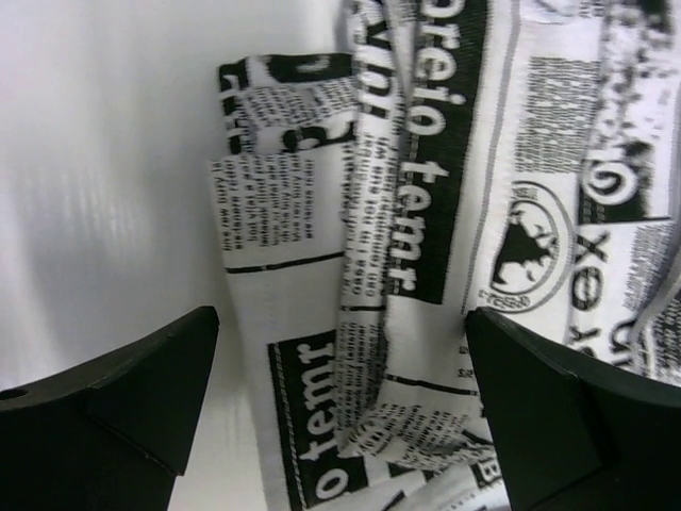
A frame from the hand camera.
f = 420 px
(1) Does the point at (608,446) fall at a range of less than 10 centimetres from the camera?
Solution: Yep.
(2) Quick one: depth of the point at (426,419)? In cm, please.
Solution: Roughly 14.5 centimetres from the viewpoint.
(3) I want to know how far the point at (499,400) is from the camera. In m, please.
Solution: The depth is 0.120 metres.
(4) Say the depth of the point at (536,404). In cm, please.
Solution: It's roughly 9.7 centimetres from the lens.
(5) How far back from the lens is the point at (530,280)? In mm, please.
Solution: I'd say 154 millimetres.
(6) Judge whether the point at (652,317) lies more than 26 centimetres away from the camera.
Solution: Nope.
